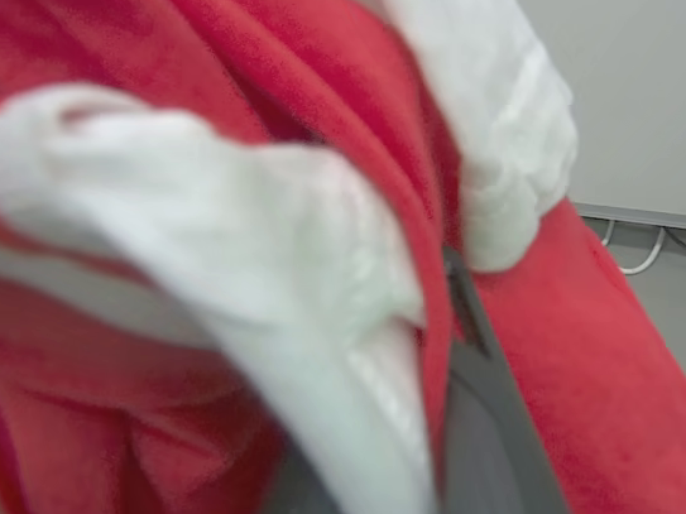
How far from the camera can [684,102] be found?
1.925ft

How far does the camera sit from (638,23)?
0.556m

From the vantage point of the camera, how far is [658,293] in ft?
2.341

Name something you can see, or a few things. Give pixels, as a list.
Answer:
- white striped cuff [272,250]

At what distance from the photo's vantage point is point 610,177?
68.8cm

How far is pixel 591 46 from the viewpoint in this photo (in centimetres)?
59.3
